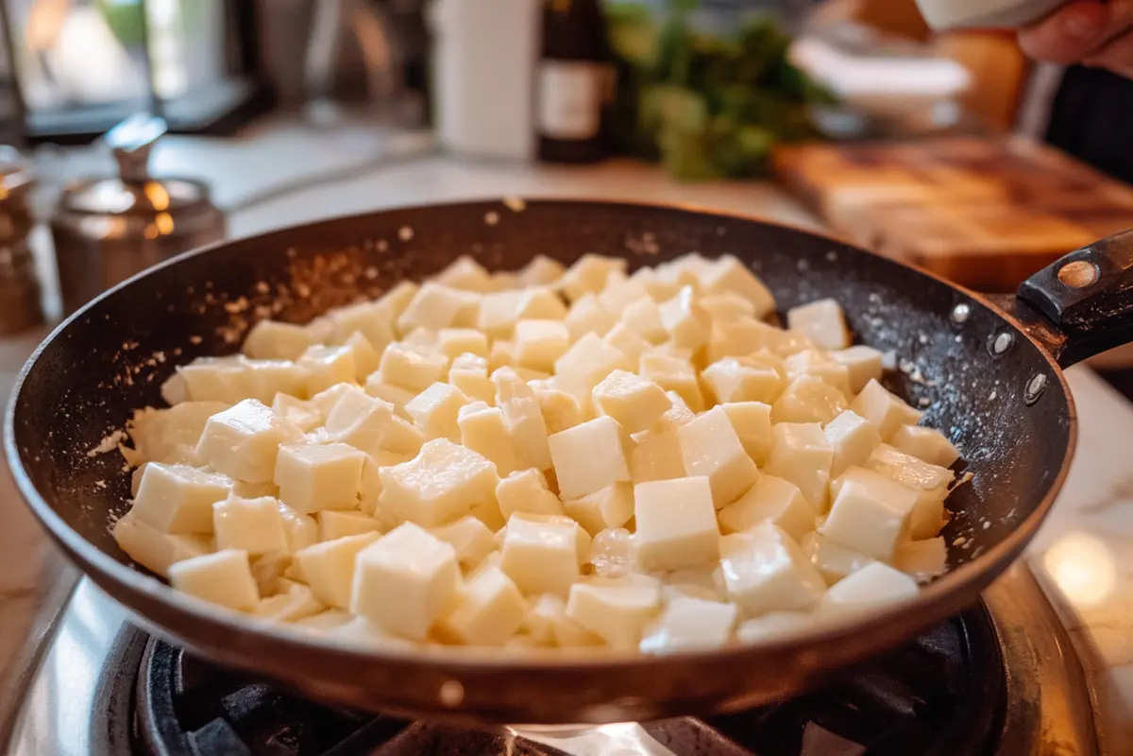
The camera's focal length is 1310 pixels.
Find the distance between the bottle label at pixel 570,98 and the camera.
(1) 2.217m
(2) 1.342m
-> 2
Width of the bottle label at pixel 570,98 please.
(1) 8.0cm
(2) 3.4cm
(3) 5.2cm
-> 1
